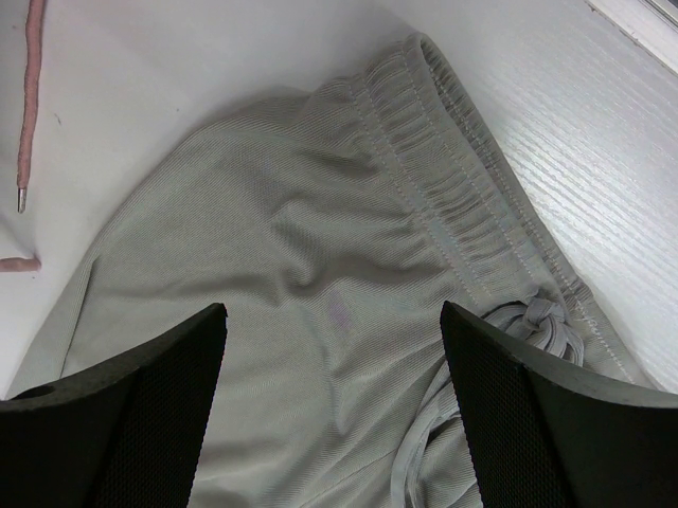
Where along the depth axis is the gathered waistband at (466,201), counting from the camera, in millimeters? 171 mm
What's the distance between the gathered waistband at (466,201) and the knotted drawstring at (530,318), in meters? 0.058 m
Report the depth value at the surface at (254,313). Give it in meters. 0.233 m
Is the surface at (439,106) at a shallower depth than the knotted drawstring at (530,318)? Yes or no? yes
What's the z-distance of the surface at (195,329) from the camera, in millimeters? 118 mm
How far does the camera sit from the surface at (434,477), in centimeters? 23.9 cm
